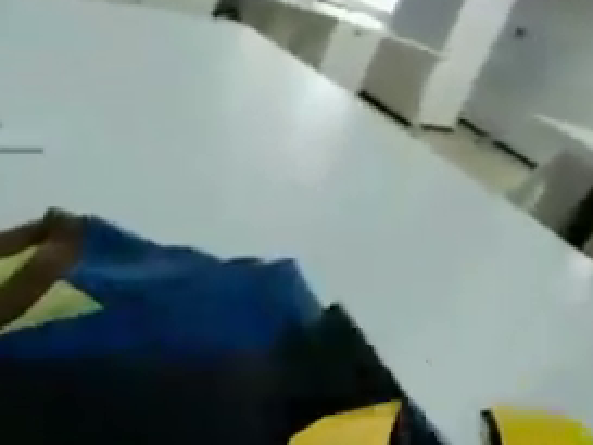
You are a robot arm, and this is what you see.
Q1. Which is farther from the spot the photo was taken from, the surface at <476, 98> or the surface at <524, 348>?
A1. the surface at <476, 98>

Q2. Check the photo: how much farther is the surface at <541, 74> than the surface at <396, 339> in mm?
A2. about 3824 millimetres

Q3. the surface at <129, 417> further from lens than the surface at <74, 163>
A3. no

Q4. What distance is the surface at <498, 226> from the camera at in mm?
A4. about 393 millimetres

